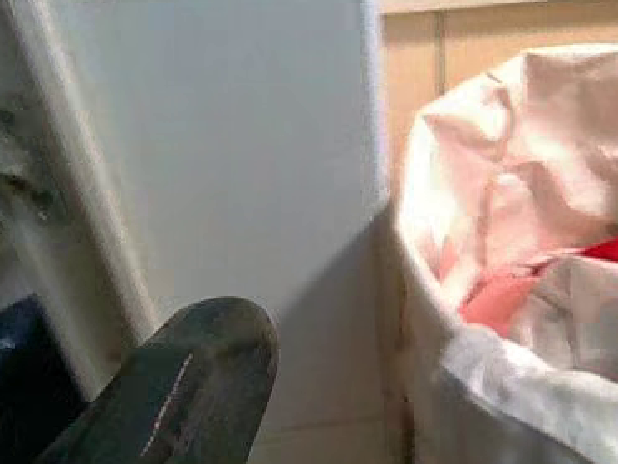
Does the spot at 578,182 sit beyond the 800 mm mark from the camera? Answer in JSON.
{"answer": false}
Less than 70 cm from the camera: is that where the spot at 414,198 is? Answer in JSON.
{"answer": true}
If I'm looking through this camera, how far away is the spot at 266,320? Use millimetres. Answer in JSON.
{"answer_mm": 101}
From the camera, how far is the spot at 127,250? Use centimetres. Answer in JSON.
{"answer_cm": 34.4}
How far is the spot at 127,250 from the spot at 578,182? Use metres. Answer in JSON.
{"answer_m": 0.337}
